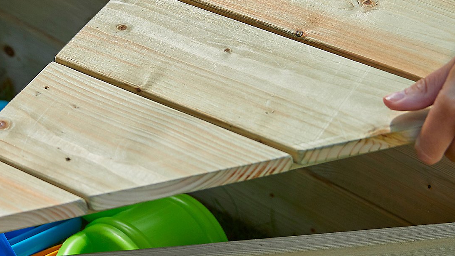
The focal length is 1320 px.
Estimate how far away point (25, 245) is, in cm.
105.5
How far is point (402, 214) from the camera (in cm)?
101.6
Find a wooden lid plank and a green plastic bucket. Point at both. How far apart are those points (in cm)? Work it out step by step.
Wooden lid plank: at (242, 78), depth ~ 89.6 cm
Green plastic bucket: at (147, 227), depth ~ 103.9 cm
Difference across the image ~ 13.8 cm
Depth difference = 103.9 - 89.6 = 14.3 cm
Total distance = sqrt(difference across the image**2 + depth difference**2) = sqrt(13.8**2 + 14.3**2) = 19.9 cm
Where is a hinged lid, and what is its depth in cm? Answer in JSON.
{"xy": [187, 105], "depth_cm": 87.8}
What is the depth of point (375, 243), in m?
0.892
